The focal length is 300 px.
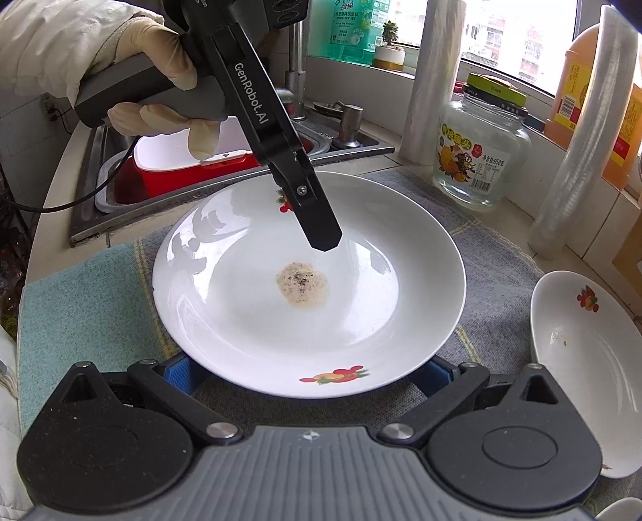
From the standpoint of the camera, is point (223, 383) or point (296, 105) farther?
point (296, 105)

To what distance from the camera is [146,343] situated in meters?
0.16

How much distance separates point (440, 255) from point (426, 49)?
1.002 ft

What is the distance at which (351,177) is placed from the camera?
20.9cm

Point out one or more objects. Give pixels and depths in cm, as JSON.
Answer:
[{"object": "plate", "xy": [257, 321], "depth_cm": 15.4}]

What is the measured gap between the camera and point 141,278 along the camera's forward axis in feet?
0.62

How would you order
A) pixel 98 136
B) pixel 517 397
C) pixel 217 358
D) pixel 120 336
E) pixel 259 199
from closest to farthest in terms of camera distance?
pixel 517 397 → pixel 217 358 → pixel 120 336 → pixel 259 199 → pixel 98 136

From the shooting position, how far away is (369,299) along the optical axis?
0.17m

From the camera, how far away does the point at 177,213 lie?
255 mm

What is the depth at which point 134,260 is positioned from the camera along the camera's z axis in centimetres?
19.9

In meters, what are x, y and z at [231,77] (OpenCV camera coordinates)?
(-0.035, -0.088, 0.109)

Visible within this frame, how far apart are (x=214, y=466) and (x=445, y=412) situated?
2.11 inches

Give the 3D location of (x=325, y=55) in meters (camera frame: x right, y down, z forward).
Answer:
(0.034, -0.507, 0.557)

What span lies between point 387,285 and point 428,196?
0.18 meters

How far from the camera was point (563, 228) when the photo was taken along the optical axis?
229mm

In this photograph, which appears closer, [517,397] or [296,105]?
[517,397]

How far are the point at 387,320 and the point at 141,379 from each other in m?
0.12

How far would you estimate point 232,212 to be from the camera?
0.19 meters
